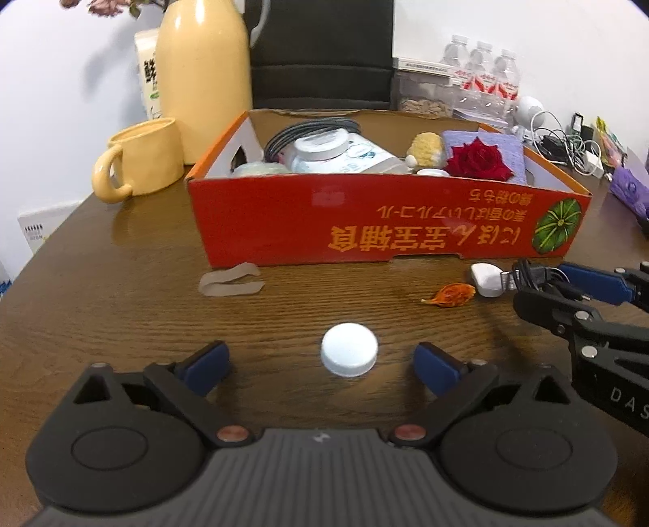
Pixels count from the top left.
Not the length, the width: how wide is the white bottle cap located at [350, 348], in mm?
roughly 29 millimeters

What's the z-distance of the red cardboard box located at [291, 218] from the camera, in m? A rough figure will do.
roughly 0.19 meters

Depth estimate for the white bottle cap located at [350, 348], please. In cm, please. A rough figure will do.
roughly 15 centimeters

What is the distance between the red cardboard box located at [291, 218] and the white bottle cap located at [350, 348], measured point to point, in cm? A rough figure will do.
roughly 9 centimeters

